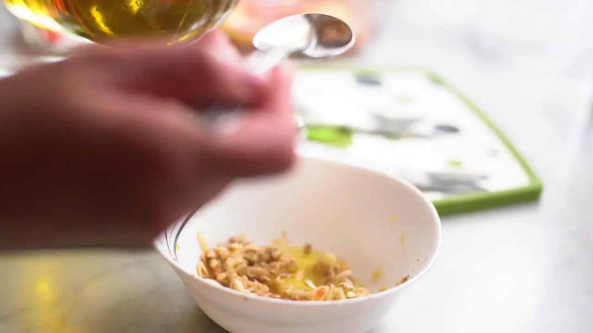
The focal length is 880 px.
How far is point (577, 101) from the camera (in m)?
0.629
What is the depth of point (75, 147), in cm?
27.2
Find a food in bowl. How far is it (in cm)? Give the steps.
Position in the image: (278, 270)
Edge pixels: (201, 257), (369, 291)
Apparent span = sqrt((369 - 201)^2 + (291 - 257)^2) = 171 px
True span ≈ 7.9 cm
Distance from the camera = focal length * true span / apparent span = 880 * 7.9 / 171 = 40.7 cm
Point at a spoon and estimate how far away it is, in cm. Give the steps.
Position in the image: (289, 44)
Edge pixels: (202, 112), (337, 18)
Apparent span = sqrt((337 - 202)^2 + (112 - 18)^2) = 165 px
True span ≈ 7.9 cm
Distance from the camera = focal length * true span / apparent span = 880 * 7.9 / 165 = 42.1 cm
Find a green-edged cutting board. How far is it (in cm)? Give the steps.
Position in the image: (413, 134)
Edge pixels: (296, 81), (539, 191)
Apparent span = sqrt((539 - 296)^2 + (191 - 81)^2) = 267 px
True span ≈ 16.3 cm
Distance from the camera = focal length * true span / apparent span = 880 * 16.3 / 267 = 53.7 cm
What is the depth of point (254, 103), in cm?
30.3
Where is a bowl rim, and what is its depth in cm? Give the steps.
Position in the image: (333, 301)
Edge pixels: (179, 273), (440, 225)
Apparent span = sqrt((440 - 179)^2 + (273 - 225)^2) = 265 px
True span ≈ 10.6 cm
Distance from the camera = focal length * true span / apparent span = 880 * 10.6 / 265 = 35.2 cm
